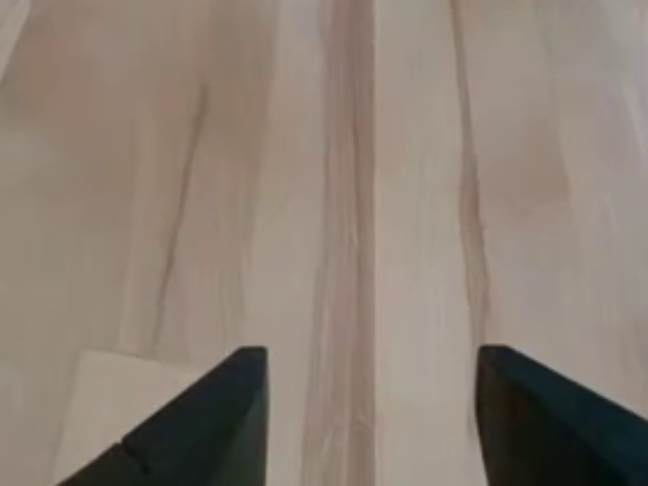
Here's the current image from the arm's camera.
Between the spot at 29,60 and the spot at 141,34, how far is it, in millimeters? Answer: 45 millimeters
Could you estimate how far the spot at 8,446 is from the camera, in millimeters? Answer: 200 millimeters
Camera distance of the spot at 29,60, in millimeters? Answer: 268 millimeters
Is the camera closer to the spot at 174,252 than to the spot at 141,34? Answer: yes
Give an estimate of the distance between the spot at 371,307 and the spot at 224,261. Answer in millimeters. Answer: 53 millimeters
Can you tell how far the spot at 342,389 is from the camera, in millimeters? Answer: 247 millimeters
